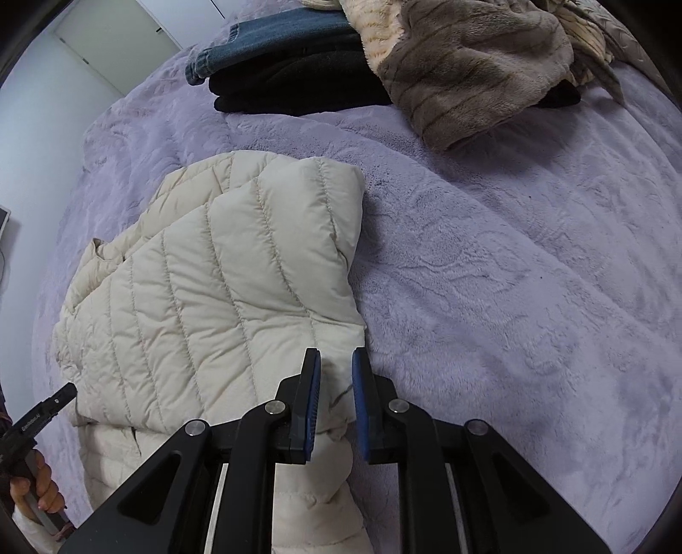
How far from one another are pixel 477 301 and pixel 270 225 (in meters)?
0.118

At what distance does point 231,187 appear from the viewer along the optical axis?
0.599 feet

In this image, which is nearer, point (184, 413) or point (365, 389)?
point (365, 389)

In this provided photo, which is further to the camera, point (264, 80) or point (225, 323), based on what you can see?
point (264, 80)

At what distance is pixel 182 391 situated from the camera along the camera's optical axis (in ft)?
0.429

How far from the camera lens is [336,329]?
0.447 ft

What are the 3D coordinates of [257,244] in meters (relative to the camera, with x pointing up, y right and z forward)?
(0.025, -0.042, 0.136)

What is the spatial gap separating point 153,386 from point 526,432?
22.5cm

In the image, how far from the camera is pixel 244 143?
0.735 feet

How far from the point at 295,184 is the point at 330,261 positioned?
48 mm

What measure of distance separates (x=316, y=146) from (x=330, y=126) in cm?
3.1

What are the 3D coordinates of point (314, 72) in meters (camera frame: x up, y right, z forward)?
(0.206, -0.020, 0.183)

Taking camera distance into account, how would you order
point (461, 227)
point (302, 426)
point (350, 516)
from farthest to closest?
1. point (461, 227)
2. point (350, 516)
3. point (302, 426)

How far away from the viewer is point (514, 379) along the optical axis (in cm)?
11.0

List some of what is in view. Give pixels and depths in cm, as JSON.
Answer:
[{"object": "jacket", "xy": [213, 298], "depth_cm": 14.0}]

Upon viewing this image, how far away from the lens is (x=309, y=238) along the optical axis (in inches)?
5.10

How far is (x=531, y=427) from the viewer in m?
0.098

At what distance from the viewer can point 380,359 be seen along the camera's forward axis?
0.451 ft
